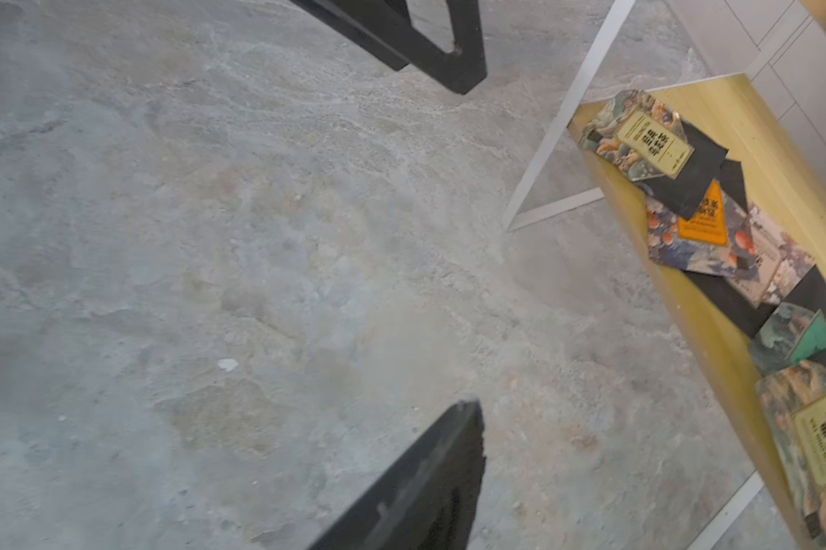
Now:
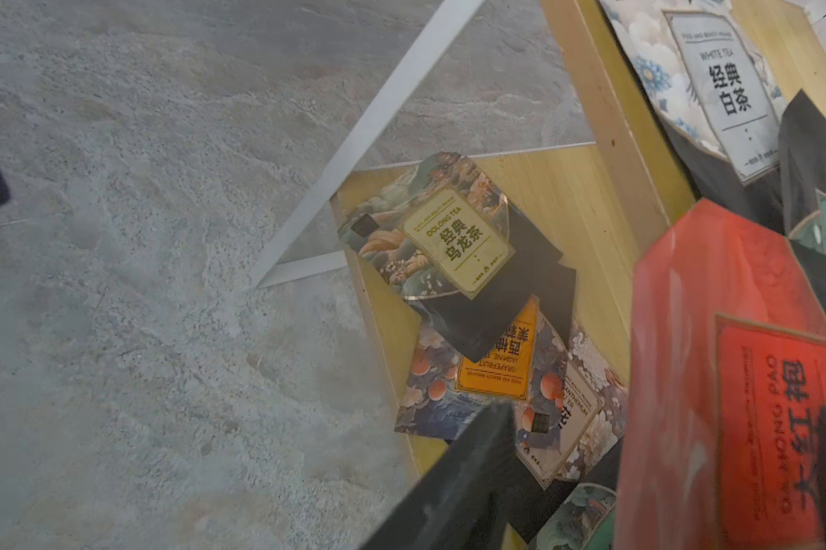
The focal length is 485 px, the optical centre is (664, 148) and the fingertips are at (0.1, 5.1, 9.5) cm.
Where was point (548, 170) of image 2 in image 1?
[700, 97]
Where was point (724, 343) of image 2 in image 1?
out of view
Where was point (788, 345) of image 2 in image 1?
out of view
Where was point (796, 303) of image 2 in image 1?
out of view
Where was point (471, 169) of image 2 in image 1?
[648, 98]
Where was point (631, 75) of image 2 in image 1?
out of view
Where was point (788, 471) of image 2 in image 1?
out of view
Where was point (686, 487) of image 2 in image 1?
out of view
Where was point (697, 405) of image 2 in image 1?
out of view
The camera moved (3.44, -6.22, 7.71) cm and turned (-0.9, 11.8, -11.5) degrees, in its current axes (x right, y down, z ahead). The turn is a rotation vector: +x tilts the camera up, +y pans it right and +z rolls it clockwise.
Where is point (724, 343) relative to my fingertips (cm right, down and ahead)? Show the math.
Match in image 1: out of view, so can't triangulate
Estimated depth ≈ 9.5 cm
Right of the camera ≈ 1.2 cm
Down from the camera ≈ 3.6 cm
From the fingertips = (right, down, depth) - fingertips = (1.2, 3.6, 9.5) - (0.1, 5.1, 9.5) = (1.1, -1.5, 0.0) cm
Between the fingers? maybe
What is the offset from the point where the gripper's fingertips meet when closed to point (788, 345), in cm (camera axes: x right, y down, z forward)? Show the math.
Match in image 1: out of view, so can't triangulate
Estimated depth ≈ 10.8 cm
Right of the camera ≈ 2.8 cm
Down from the camera ≈ 4.1 cm
From the fingertips = (right, down, depth) - fingertips = (2.8, 4.1, 10.8) - (0.1, 5.1, 9.5) = (2.7, -1.0, 1.3) cm
Between the fingers? no
